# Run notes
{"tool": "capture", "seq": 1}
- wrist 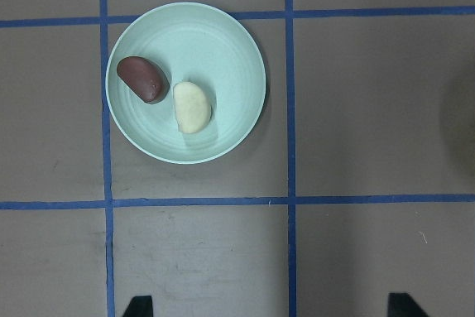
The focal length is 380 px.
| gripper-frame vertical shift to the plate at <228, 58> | 16 cm up. |
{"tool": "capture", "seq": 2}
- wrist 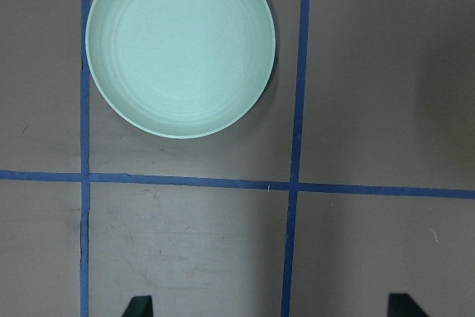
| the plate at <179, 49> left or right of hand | Left. |
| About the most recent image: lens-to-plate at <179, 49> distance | 43 cm. |
